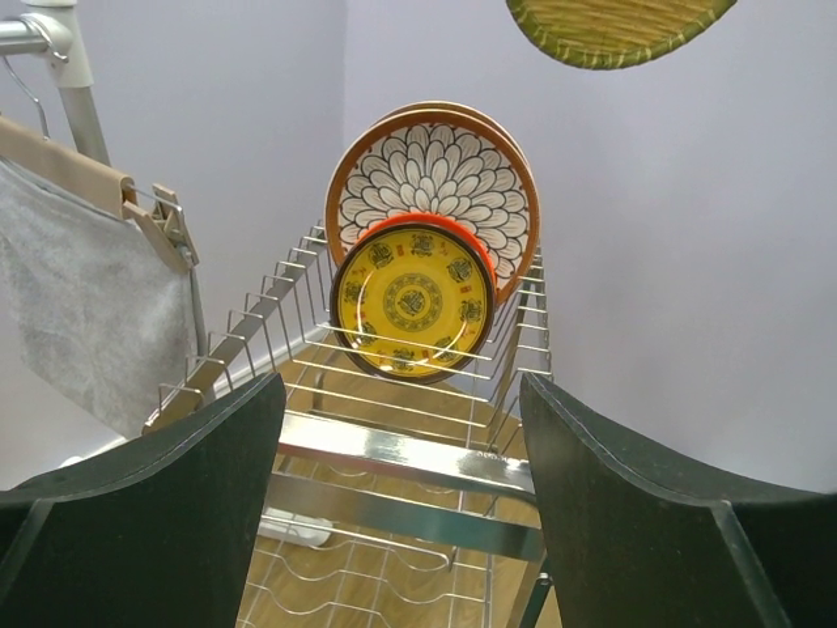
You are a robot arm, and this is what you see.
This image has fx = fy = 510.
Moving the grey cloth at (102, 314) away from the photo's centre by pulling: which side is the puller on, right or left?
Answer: left
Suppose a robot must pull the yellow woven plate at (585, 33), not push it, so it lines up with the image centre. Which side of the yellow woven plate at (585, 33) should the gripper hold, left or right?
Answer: left
